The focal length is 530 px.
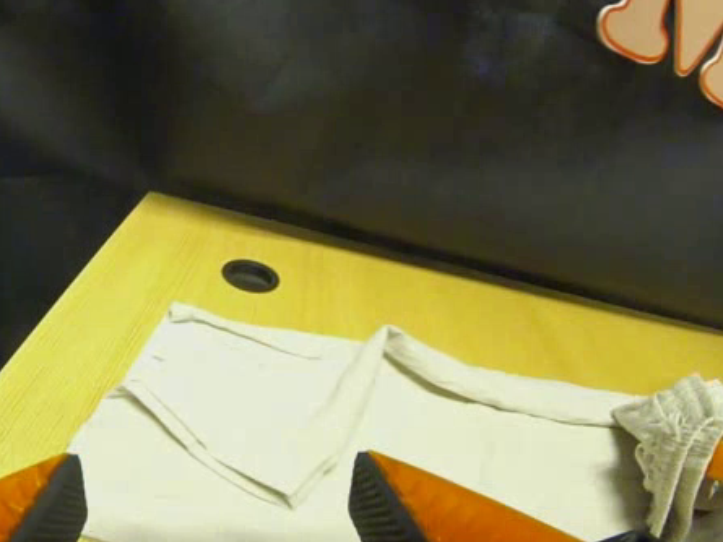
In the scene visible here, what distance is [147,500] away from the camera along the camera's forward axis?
226 millimetres

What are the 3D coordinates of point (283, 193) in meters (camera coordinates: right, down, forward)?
(-0.076, -0.086, 0.503)

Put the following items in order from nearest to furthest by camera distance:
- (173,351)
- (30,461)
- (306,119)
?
1. (30,461)
2. (173,351)
3. (306,119)

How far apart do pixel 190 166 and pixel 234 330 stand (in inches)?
8.31

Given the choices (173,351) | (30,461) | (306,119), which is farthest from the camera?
(306,119)

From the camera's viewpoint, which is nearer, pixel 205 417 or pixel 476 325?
pixel 205 417

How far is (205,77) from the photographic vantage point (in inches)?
16.23

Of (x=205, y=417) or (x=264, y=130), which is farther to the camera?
(x=264, y=130)

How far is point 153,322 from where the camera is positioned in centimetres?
35.3

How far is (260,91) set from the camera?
1.402ft

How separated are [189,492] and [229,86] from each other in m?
0.368

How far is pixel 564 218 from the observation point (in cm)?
53.2

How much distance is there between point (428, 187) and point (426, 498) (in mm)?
411

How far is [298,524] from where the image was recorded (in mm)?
247

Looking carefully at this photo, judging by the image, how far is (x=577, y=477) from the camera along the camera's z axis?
344 millimetres

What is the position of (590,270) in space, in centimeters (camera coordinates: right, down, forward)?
(27.6, 0.2, 57.9)

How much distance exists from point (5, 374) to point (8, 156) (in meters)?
0.266

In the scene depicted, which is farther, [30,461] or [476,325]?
[476,325]

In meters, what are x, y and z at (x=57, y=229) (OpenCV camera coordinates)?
(-0.304, -0.046, 0.458)

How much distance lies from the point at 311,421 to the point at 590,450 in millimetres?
238

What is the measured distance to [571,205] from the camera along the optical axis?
1.707ft

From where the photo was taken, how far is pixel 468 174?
0.495 metres

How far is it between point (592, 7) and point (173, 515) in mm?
533
